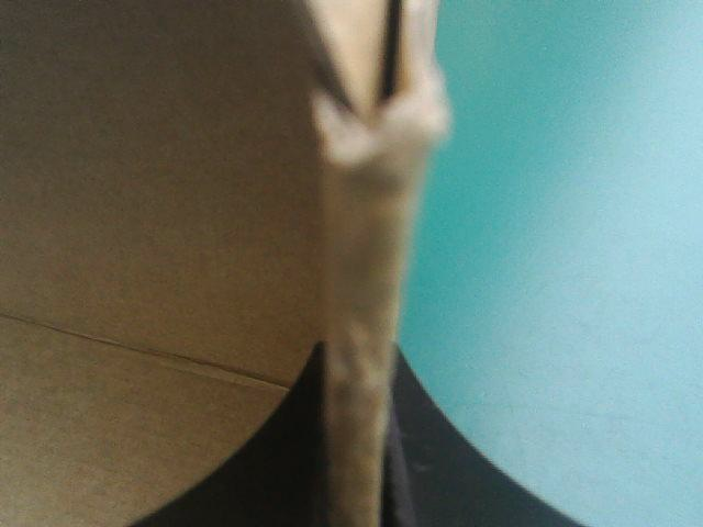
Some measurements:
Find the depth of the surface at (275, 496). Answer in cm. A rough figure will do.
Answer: 6 cm
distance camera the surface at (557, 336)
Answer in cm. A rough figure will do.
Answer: 26 cm
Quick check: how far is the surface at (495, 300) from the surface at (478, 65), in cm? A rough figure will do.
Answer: 18 cm
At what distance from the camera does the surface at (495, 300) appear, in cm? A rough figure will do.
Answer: 28 cm
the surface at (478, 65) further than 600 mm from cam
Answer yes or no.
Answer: no
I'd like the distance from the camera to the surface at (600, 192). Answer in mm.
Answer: 299 mm
